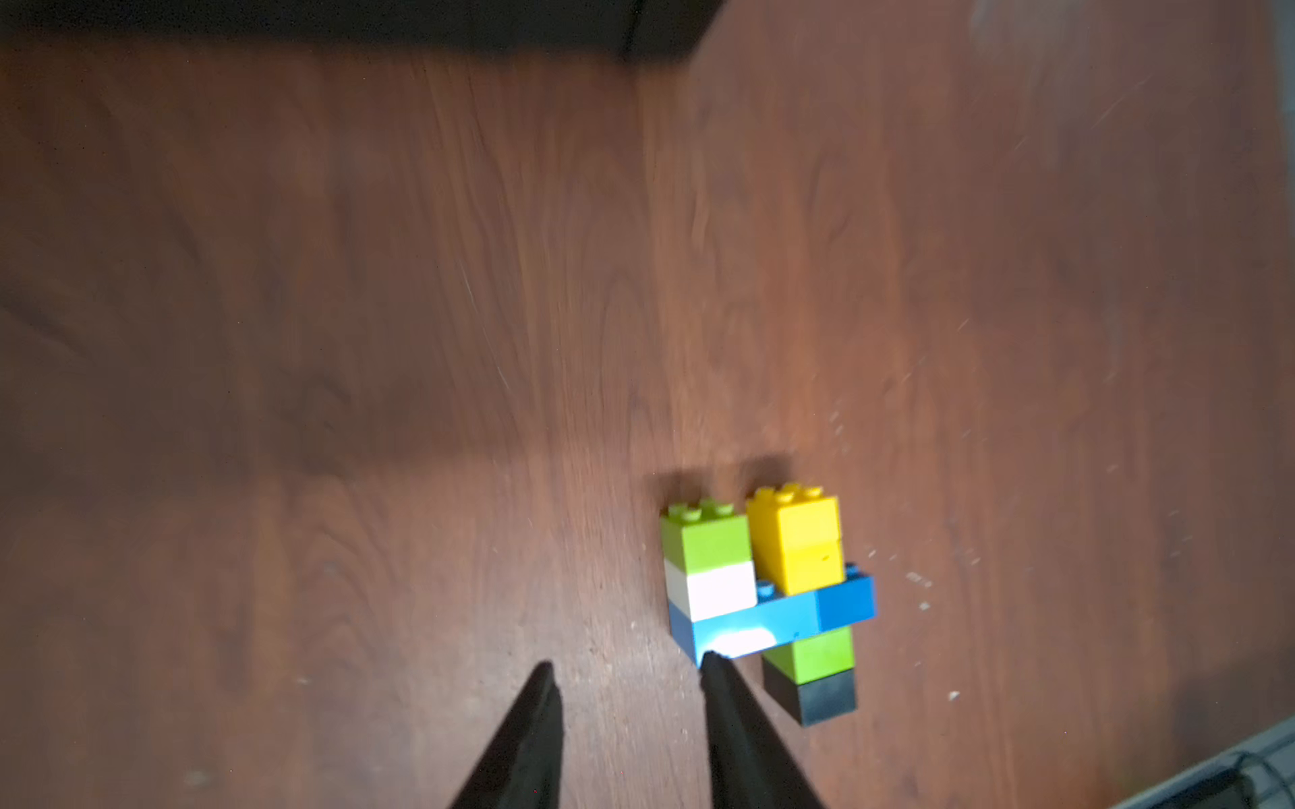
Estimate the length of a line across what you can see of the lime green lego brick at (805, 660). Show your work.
Physical span ≈ 3.5 cm
Edge pixels: (778, 669), (852, 646)
Apparent span = √((852 − 778)² + (669 − 646)²) = 77 px
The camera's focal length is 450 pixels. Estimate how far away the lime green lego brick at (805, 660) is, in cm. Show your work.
Distance = focal length × physical span ÷ apparent span = 450 × 3.5 ÷ 77 = 20.5 cm
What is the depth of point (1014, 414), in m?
0.284
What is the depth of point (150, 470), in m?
0.171
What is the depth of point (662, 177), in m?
0.228
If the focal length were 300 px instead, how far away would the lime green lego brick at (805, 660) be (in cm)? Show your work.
Distance = focal length × physical span ÷ apparent span = 300 × 3.5 ÷ 77 = 13.6 cm
